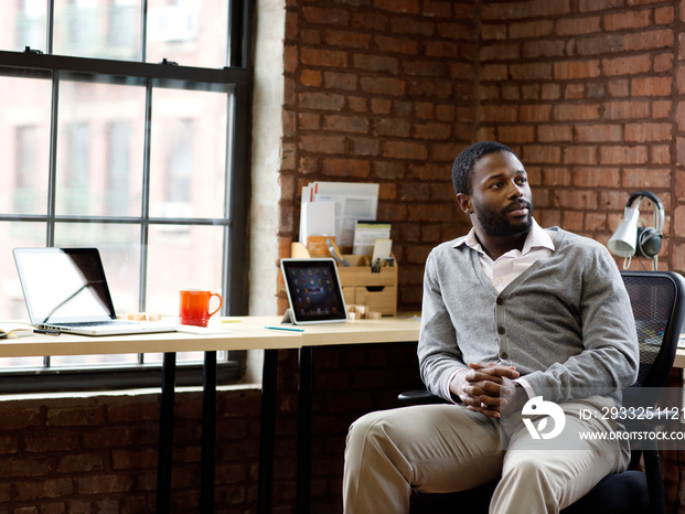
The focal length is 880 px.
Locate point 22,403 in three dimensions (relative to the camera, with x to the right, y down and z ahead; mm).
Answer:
(-1115, 509, 3033)

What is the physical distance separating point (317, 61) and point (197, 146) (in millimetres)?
579

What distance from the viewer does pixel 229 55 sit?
138 inches

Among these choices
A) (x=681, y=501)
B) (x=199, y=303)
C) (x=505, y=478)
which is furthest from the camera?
(x=681, y=501)

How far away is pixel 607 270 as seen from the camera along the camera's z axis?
7.59ft

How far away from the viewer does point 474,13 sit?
12.4 feet

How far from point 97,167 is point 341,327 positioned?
1128mm

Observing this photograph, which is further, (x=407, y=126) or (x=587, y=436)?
(x=407, y=126)

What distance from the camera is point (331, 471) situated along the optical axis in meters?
3.57

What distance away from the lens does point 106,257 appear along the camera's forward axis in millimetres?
3305

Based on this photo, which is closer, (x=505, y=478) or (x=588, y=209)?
(x=505, y=478)

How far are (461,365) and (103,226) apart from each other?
1.57 m

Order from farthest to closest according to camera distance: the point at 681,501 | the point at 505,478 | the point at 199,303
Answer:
the point at 681,501, the point at 199,303, the point at 505,478

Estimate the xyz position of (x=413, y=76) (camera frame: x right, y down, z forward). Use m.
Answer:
(0.30, -0.76, 3.69)

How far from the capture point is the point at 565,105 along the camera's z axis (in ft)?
11.8

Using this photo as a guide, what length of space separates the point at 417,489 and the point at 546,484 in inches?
15.6

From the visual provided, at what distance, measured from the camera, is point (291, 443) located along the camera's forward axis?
3.49 meters

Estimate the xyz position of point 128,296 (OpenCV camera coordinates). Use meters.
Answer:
(-0.82, 0.15, 3.34)

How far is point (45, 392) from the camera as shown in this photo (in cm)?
317

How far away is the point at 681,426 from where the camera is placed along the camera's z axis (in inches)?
134

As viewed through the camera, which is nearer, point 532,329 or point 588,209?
point 532,329

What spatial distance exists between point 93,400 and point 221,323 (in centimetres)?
59

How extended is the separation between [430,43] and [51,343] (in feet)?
7.04
